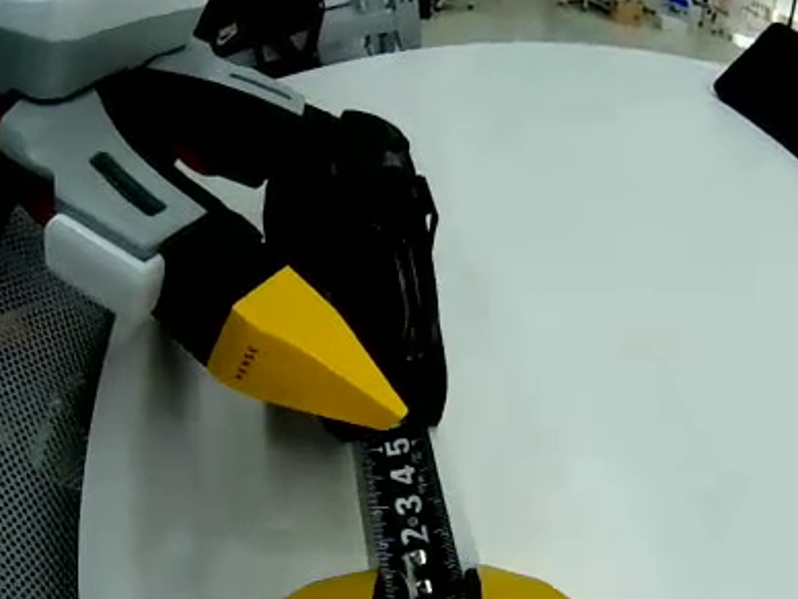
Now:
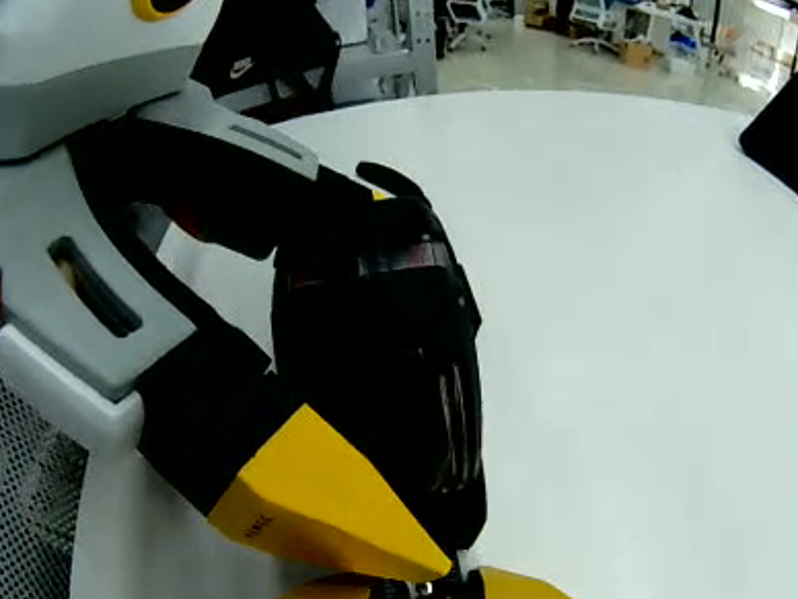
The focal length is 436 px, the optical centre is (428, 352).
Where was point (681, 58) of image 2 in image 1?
[673, 16]
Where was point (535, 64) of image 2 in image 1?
[523, 22]
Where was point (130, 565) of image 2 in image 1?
[136, 482]
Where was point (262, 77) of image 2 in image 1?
[247, 42]
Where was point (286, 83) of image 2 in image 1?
[272, 47]
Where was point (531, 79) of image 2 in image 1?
[520, 36]
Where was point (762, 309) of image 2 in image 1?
[730, 237]
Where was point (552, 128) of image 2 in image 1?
[530, 77]
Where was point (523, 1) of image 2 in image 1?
out of view
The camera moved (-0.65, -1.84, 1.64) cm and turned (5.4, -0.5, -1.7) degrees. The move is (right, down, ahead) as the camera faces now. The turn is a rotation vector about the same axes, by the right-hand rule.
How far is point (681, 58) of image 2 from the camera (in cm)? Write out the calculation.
Same point in image 1: (673, 16)
Lens distortion: too large to triangulate
Estimated depth ~ 277.5 cm
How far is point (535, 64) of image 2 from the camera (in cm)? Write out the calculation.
Same point in image 1: (523, 22)
Lens distortion: too large to triangulate
Estimated depth ~ 265.0 cm
